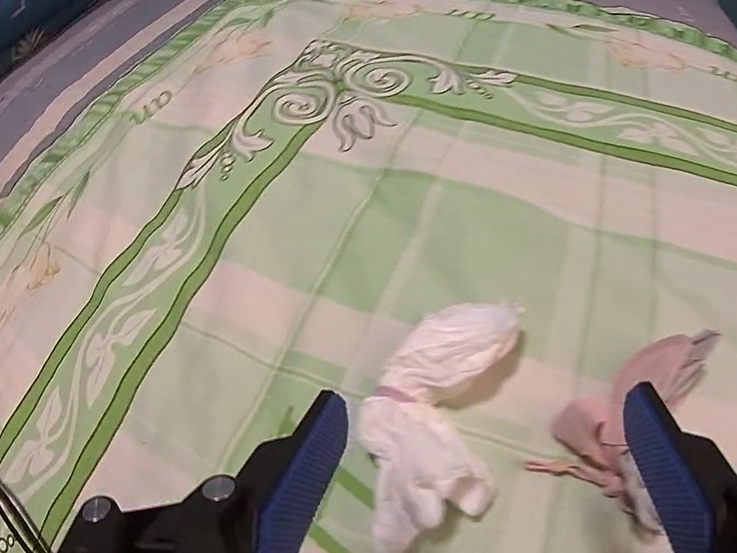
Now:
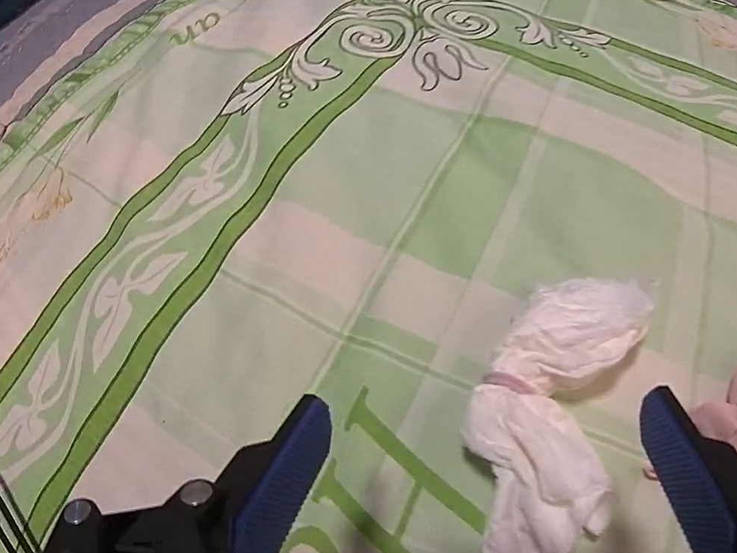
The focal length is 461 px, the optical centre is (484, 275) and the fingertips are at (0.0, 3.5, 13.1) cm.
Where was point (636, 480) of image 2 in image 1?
[516, 471]
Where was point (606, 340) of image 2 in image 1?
[472, 354]
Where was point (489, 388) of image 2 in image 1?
[375, 399]
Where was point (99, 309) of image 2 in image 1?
[89, 359]
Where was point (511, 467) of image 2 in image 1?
[388, 458]
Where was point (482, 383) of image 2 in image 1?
[372, 396]
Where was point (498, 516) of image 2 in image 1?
[381, 498]
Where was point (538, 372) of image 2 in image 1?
[416, 384]
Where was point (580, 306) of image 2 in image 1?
[453, 328]
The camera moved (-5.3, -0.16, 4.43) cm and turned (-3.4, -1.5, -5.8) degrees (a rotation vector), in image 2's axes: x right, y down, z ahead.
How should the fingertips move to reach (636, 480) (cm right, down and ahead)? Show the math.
In image 1: (516, 471)
Lens distortion: too large to triangulate
Estimated depth ≈ 17.7 cm
Right of the camera ≈ 6.5 cm
Down from the camera ≈ 8.8 cm
Offset = (right, down, depth) − fingertips = (6.5, 8.8, 17.7) − (0.0, 3.5, 13.1) = (6.5, 5.3, 4.6) cm
Between the fingers? no
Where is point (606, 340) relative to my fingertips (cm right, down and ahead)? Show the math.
In image 1: (472, 354)
Lens distortion: small
Without the rotation = (472, 354) rotated by (3.4, 1.5, 5.8) degrees = (478, 325)
Disparity in x = 478 − 606 = -128 px
Pixels from centre = 478 − 484 = -6 px
Depth = (focal length × move right − pixels from centre × move ahead) ÷ disparity = (461 × (-5.3) − (-6) × 4.43) ÷ (-128) = (-2443.3 − (-26.58)) ÷ (-128) = -2416.72 ÷ (-128) = 18.9 cm
Right of the camera = (x − centre x) × depth ÷ focal length = (606 − 484) × 18.9 ÷ 461 = 5.0 cm
Down from the camera = (y − centre y) × depth ÷ focal length = (340 − 275) × 18.9 ÷ 461 = 2.7 cm
Offset = (right, down, depth) − fingertips = (5.0, 2.7, 18.9) − (0.0, 3.5, 13.1) = (5.0, -0.8, 5.8) cm
Between the fingers? no
